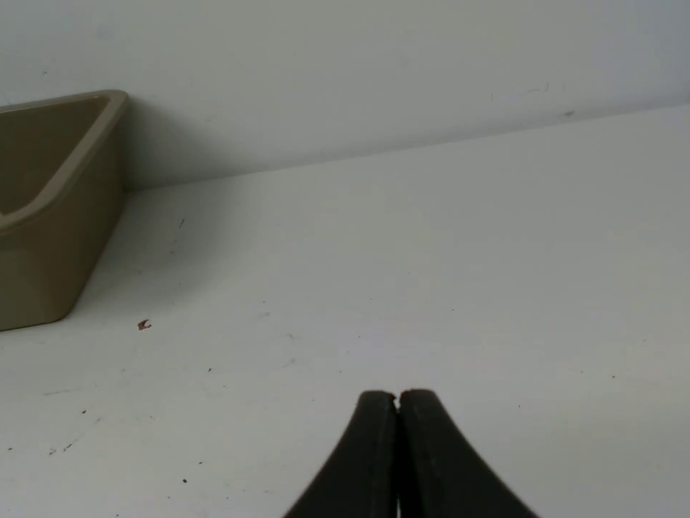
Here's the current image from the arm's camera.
The spot at (118, 478) is at a depth of 321 mm.
The spot at (417, 269) sits 420 mm from the camera.
The z-distance from the camera to the spot at (451, 440) is 94 mm.
